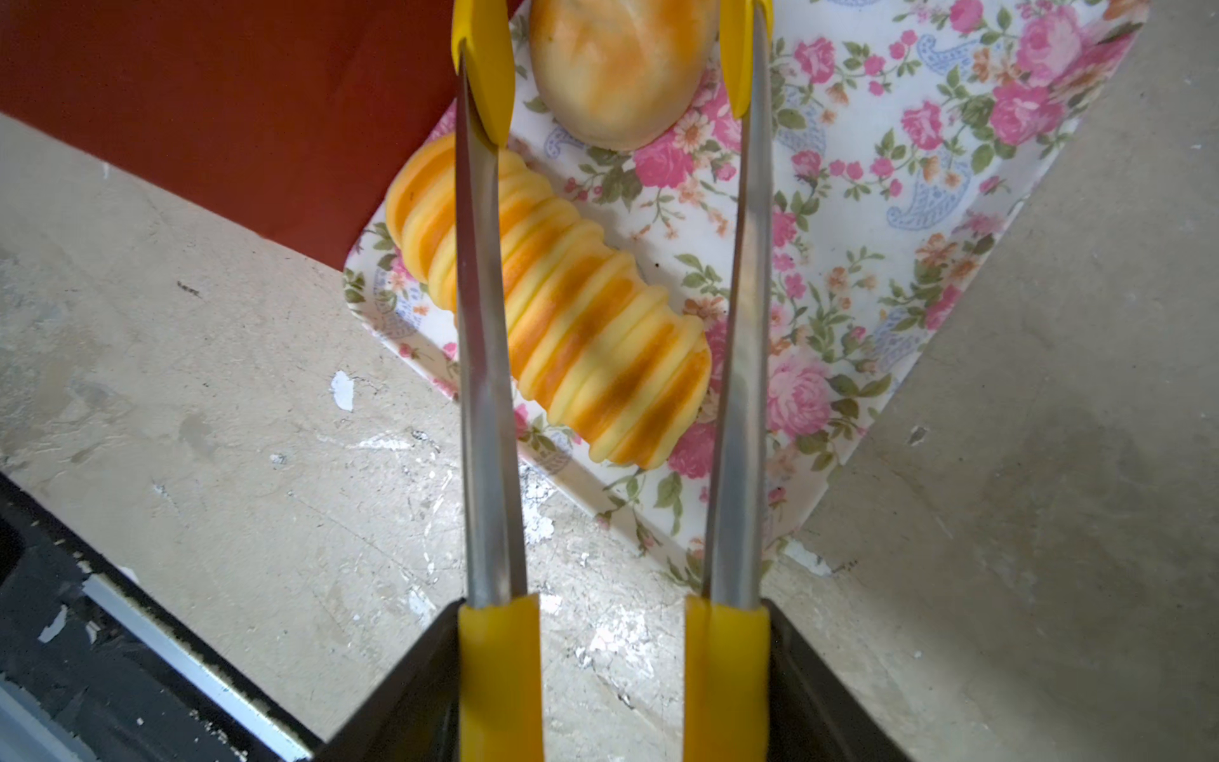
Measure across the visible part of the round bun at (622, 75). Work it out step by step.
Real size ≈ 6.5 cm
Edge pixels: (533, 75), (702, 75)
Apparent size = 702 − 533 = 169 px
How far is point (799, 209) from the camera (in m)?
0.18
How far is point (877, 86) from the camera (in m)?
0.19
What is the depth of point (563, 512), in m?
0.19
